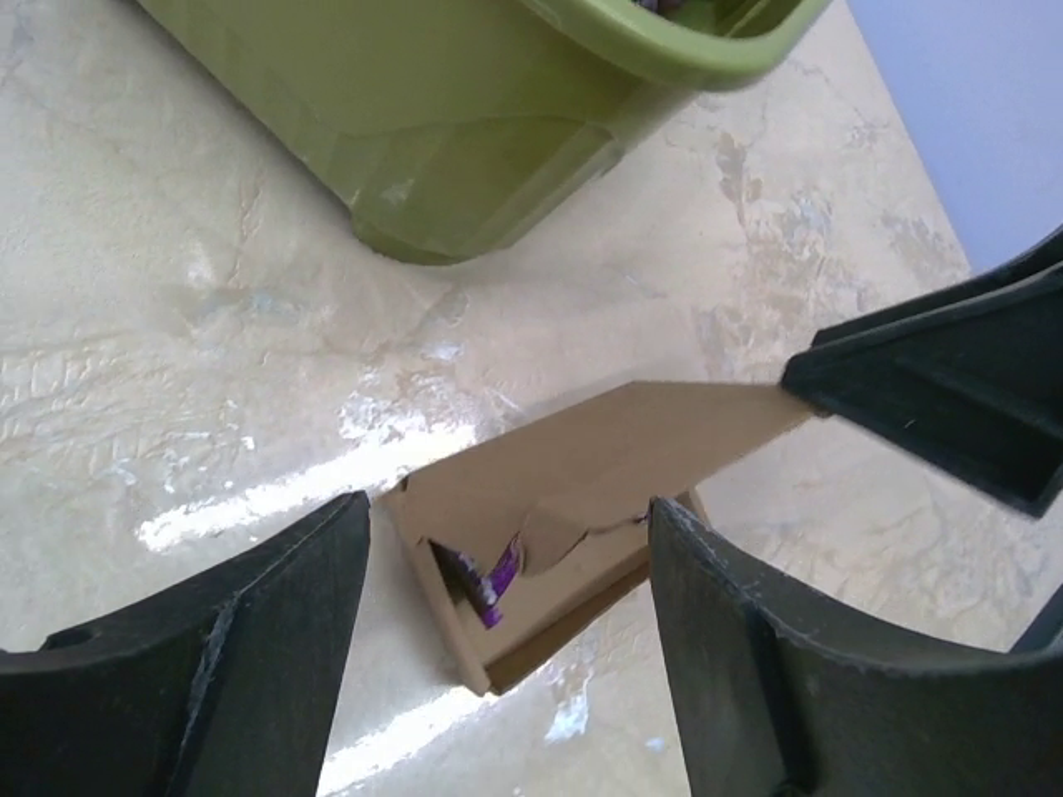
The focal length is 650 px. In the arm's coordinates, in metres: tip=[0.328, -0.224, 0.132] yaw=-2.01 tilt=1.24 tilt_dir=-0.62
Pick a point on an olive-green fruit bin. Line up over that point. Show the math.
Olive-green fruit bin: pixel (452, 117)
Going straight down, the gripper lands at: (365, 562)
Error right in the picture ~ -0.015 m (as if seen from straight overhead; perspective puts the point's pixel right of the landing spot)
Error up in the picture ~ 0.120 m
Picture right, in the arm's axes = (cos(yaw), sin(yaw)) = (cos(-2.01), sin(-2.01)) = (-0.425, -0.905)
Picture up, in the arm's axes = (-sin(yaw), cos(yaw)) = (0.905, -0.425)
Move = error right * picture right + error up * picture up = -0.015 * (-0.425, -0.905) + 0.120 * (0.905, -0.425) = (0.115, -0.037) m
New position = tip + move = (0.328, -0.224) + (0.115, -0.037) = (0.443, -0.261) m
Length of the move = sqrt(0.115**2 + (-0.037)**2) = 0.121 m
Lined up before the move (within 0.02 m)? 0.121 >= 0.02, so no
